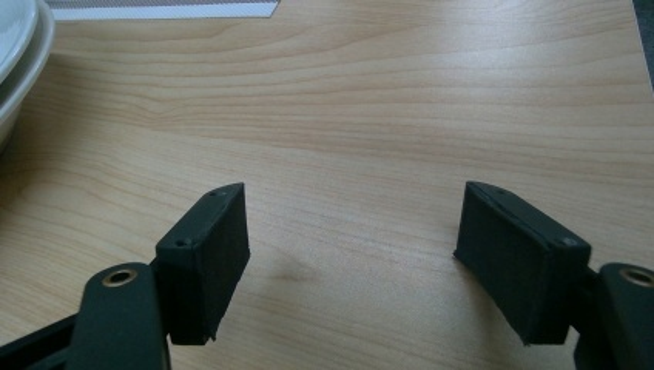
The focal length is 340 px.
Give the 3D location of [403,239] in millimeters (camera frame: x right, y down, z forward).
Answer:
(26, 18, 111)

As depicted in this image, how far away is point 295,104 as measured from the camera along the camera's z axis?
0.509 ft

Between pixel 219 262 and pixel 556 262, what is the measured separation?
69mm

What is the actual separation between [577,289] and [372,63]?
0.413ft

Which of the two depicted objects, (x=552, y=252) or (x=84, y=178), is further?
(x=84, y=178)

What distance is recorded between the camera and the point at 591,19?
0.149 metres

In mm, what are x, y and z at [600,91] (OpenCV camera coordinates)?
(105, -36, 127)

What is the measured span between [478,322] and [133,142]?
0.164 metres

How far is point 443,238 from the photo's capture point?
109 millimetres

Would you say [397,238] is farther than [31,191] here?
No

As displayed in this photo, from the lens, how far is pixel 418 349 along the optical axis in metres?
0.094

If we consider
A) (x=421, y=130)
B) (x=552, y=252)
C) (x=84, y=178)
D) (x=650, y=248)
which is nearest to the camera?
(x=552, y=252)

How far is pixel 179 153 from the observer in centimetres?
15.2

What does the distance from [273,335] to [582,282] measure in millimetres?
81

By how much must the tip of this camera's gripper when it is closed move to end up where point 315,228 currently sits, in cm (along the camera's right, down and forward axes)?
(-1.3, 0.9, 0.7)

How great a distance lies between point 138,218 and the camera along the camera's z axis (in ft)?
0.450

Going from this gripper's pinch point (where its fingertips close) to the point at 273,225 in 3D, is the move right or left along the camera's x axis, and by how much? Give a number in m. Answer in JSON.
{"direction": "left", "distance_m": 0.028}

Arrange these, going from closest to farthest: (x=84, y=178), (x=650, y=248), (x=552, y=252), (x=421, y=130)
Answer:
(x=552, y=252)
(x=650, y=248)
(x=421, y=130)
(x=84, y=178)

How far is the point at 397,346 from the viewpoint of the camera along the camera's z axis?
0.312 feet

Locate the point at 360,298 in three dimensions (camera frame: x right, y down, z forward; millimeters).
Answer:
(10, 35, 104)

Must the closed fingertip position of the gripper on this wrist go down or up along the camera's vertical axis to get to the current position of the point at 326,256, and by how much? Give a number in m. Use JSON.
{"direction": "down", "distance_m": 0.018}

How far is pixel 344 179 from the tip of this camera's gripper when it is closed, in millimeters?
18

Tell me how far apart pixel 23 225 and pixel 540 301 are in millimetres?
194

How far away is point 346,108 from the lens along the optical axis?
148 mm

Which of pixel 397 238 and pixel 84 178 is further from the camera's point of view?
pixel 84 178

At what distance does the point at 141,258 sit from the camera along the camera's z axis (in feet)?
0.412

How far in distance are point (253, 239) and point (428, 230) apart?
0.202 feet
